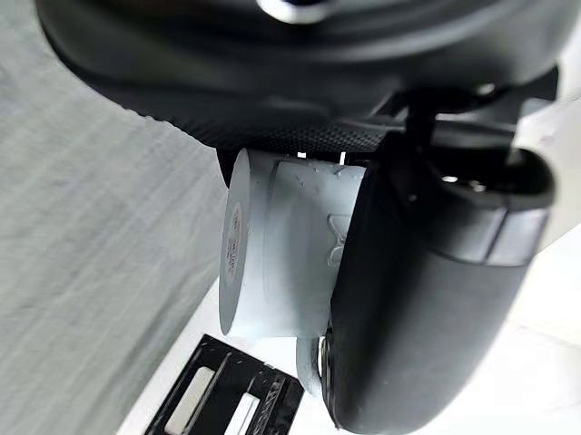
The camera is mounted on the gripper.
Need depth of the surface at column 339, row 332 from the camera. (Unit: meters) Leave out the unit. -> 0.062
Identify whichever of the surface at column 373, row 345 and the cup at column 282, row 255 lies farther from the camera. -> cup at column 282, row 255
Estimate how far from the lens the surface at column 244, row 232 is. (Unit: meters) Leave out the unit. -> 0.074
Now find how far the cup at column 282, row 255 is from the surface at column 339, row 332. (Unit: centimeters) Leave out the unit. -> 2.4
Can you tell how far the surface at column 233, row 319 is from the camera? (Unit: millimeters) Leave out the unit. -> 75
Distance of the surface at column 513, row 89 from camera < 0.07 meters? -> yes
